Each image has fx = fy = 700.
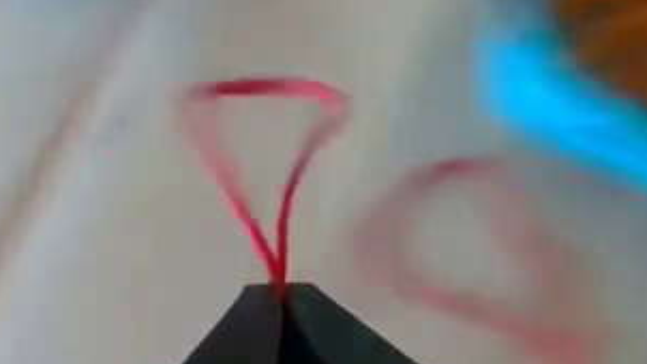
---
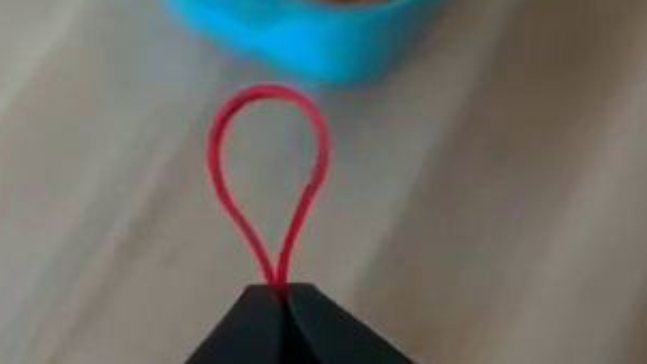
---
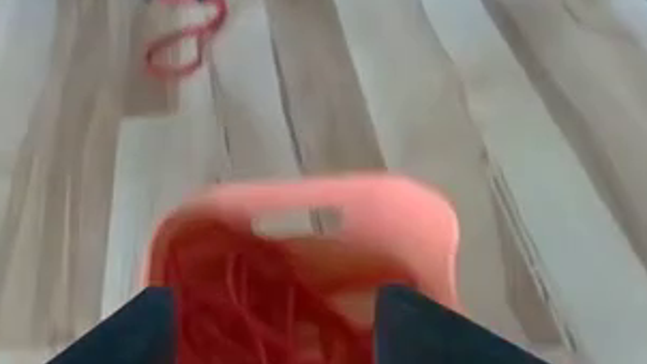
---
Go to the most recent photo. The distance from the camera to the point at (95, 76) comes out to forty centimetres.
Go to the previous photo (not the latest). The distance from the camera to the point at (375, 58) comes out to twenty-one centimetres.
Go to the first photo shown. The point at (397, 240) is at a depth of twenty-two centimetres.
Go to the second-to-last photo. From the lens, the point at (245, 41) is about twenty-two centimetres away.
